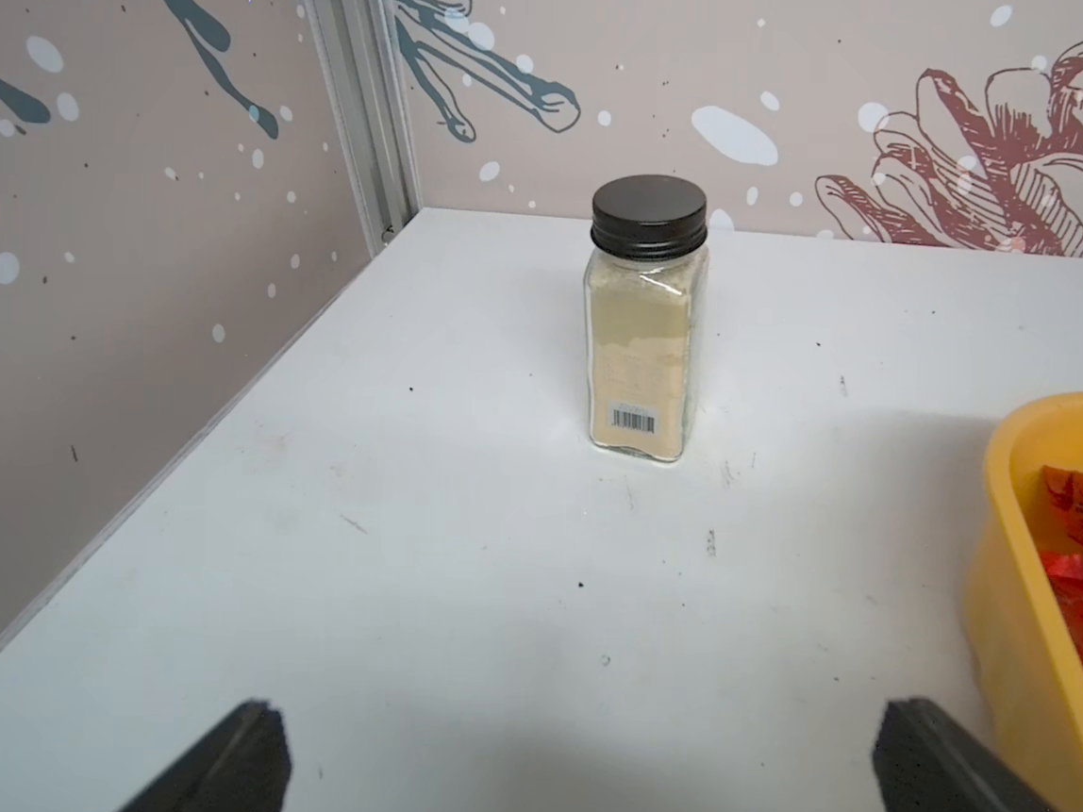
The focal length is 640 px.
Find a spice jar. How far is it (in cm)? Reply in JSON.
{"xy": [649, 261], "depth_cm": 22.0}
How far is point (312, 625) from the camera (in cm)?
22.3
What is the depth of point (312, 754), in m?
0.191
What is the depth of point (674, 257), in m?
0.220
